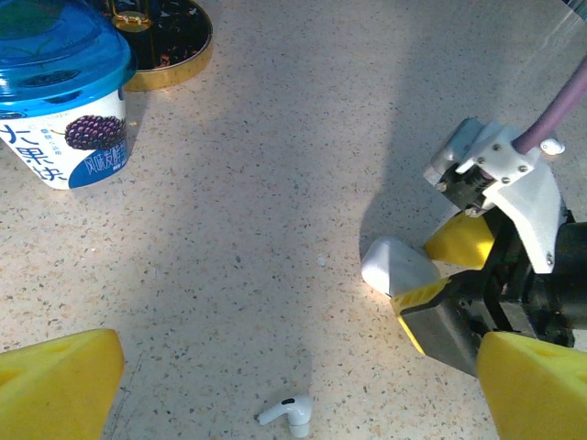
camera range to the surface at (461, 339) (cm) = 20
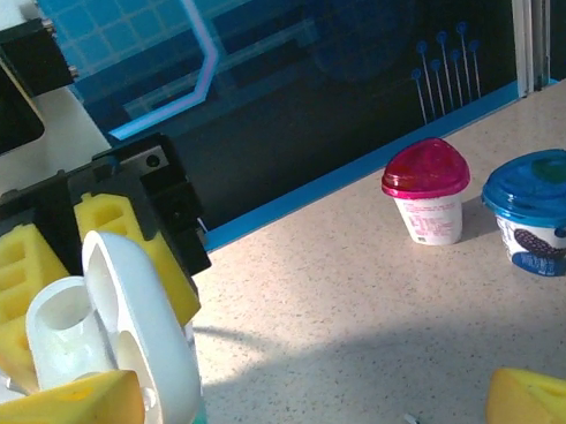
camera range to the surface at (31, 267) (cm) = 15
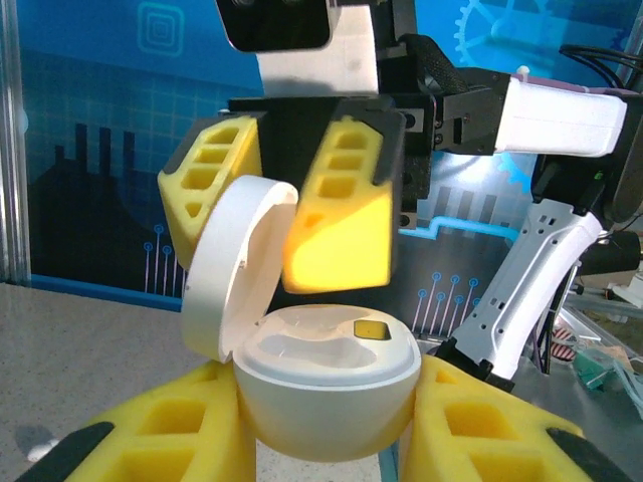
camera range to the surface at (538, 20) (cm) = 62
